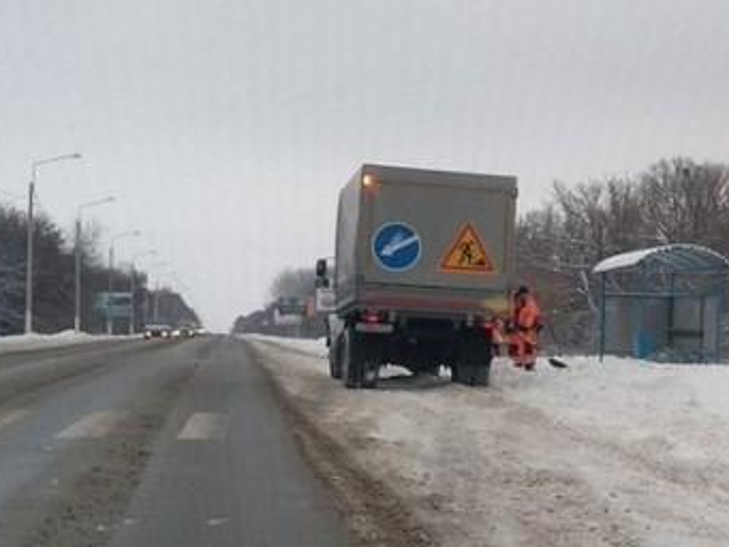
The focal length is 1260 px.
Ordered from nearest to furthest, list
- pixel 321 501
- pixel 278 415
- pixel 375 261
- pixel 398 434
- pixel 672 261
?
pixel 321 501, pixel 398 434, pixel 278 415, pixel 375 261, pixel 672 261

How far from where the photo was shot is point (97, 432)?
1310 centimetres

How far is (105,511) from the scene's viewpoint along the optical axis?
820cm

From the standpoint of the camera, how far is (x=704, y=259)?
23.8m

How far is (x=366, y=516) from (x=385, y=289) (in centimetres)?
1133

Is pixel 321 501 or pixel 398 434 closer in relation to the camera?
pixel 321 501

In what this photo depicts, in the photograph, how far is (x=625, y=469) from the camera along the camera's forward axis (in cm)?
1026

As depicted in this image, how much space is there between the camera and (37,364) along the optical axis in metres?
29.7

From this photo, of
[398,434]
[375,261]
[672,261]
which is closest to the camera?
[398,434]

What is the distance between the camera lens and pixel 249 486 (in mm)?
9420

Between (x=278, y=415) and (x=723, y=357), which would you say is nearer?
(x=278, y=415)

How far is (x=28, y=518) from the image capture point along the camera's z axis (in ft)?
26.0

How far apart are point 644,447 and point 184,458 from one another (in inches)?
167

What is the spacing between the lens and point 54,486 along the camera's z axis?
9.27 meters

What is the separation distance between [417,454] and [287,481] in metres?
2.06

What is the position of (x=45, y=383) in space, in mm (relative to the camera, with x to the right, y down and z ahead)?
(-5378, 1859, 21330)

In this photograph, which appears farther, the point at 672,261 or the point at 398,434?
the point at 672,261

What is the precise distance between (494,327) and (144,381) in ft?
22.3

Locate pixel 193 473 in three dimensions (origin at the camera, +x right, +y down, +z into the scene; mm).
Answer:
(-1367, 1598, 10083)

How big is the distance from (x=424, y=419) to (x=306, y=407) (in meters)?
2.61

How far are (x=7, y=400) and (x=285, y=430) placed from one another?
5441 millimetres

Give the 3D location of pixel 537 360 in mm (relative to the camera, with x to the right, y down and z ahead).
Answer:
(3404, 1702, 24688)

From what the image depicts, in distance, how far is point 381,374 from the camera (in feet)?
82.3
